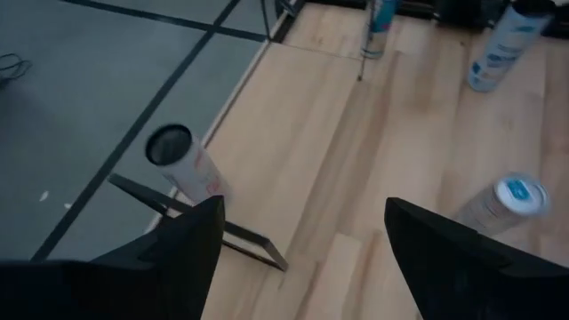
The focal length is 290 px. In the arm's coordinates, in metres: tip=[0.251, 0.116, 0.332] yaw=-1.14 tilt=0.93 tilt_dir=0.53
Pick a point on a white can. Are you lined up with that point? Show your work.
White can: at (176, 154)
Where the gripper would land if lowered straight down: (326, 311)
Gap right in the picture ≈ -0.150 m
Gap up in the picture ≈ 0.134 m
Picture right, in the arm's axes = (cos(yaw), sin(yaw)) = (cos(-1.14), sin(-1.14)) = (0.418, -0.909)
Picture up, in the arm's axes = (-sin(yaw), cos(yaw)) = (0.909, 0.418)
Move = gap right × picture right + gap up × picture up = -0.150 × (0.418, -0.909) + 0.134 × (0.909, 0.418) = (0.059, 0.192) m
Goal = tip + move = (0.251, 0.116) + (0.059, 0.192) = (0.310, 0.308) m
Length of the move = √(0.059² + 0.192²) = 0.201 m
Lined up (within 0.02 m)? 0.201 ≥ 0.02, so no
